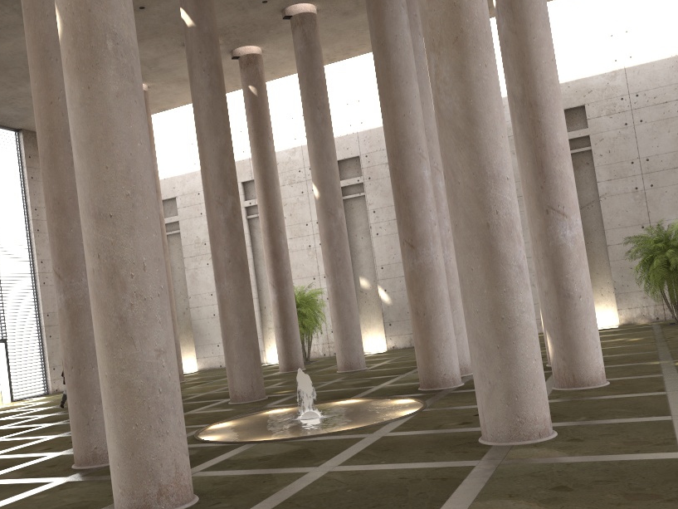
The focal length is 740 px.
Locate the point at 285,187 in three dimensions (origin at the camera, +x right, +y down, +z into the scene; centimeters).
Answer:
(-209, -263, 2888)

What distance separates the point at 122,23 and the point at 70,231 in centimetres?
391

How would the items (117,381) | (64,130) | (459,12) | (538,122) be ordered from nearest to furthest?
(117,381)
(459,12)
(64,130)
(538,122)

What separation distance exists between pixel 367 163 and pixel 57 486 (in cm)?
2008

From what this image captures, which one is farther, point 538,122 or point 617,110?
point 617,110

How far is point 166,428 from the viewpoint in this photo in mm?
7201

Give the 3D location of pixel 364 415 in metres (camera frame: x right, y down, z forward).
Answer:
(0.41, 2.60, 11.85)

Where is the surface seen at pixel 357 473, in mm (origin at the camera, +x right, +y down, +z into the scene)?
(192, 2322, 7760)

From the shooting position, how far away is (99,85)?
7.34 metres

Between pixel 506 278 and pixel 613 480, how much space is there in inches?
105

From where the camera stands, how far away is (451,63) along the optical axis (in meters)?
8.58

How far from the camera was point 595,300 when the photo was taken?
24791 millimetres

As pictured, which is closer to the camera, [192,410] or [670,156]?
[192,410]

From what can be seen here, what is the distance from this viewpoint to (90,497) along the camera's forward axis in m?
8.22

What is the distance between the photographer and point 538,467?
7080 millimetres

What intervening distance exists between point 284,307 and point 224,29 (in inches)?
341

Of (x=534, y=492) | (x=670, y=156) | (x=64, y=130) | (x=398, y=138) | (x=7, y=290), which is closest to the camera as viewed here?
(x=534, y=492)

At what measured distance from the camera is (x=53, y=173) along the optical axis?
10.5 metres

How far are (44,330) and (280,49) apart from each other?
1411 cm

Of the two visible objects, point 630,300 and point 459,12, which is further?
point 630,300

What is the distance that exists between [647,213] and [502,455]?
731 inches

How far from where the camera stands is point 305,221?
2855 cm

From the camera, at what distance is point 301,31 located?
2118 centimetres
